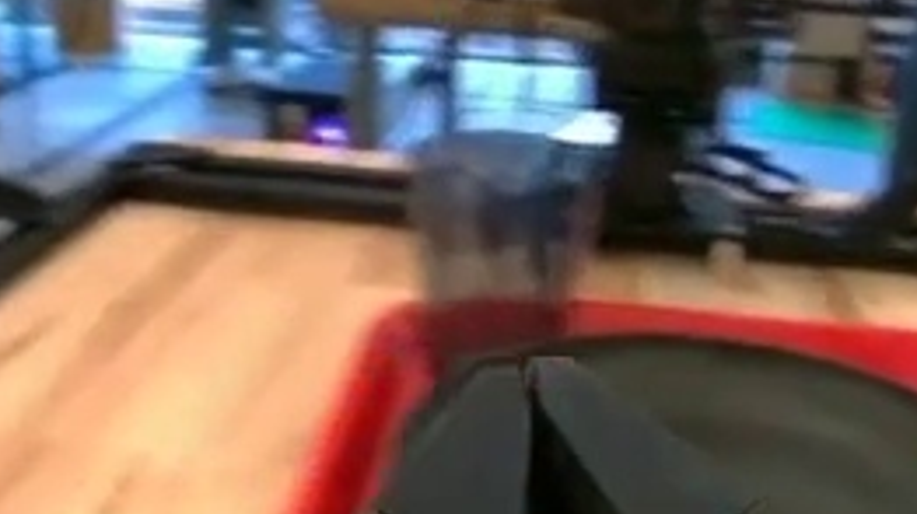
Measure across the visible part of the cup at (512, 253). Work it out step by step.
True size ≈ 7.7 cm
Opposite edges: (421, 253), (589, 253)
Apparent size = 589 − 421 = 168 px
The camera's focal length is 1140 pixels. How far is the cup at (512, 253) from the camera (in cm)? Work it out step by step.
Depth = focal length × true size ÷ apparent size = 1140 × 7.7 ÷ 168 = 52.2 cm
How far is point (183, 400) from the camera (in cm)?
52.6
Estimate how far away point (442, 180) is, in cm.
51.7
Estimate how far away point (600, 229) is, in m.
0.76
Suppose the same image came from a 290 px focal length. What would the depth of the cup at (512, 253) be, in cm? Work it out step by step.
Depth = focal length × true size ÷ apparent size = 290 × 7.7 ÷ 168 = 13.3 cm
